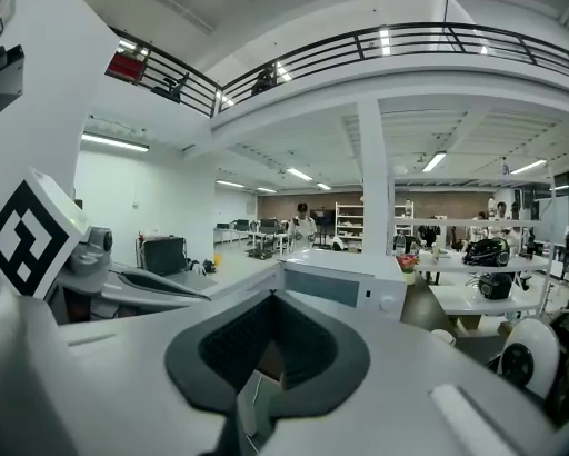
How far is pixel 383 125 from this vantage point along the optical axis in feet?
6.596

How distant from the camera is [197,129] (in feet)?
7.192

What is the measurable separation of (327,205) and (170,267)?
4787 mm

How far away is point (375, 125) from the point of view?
126.5cm

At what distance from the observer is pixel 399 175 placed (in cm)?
127.9

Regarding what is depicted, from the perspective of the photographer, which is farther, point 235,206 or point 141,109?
point 235,206

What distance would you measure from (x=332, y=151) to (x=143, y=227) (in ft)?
13.118

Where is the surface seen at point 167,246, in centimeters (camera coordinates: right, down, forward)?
(-202.6, 34.8, 254.2)

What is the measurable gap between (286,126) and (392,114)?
1434 millimetres

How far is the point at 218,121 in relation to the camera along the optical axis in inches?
84.85

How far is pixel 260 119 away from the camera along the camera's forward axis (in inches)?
73.49

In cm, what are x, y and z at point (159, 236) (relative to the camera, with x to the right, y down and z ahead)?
(-228.0, 18.6, 263.0)

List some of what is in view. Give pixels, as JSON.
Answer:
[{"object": "cup", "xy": [442, 337]}]

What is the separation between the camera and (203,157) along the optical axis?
355.5 centimetres

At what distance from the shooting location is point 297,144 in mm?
2932

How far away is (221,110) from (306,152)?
6.241 ft

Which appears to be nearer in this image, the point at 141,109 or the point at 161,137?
the point at 141,109

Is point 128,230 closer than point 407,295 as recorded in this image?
No
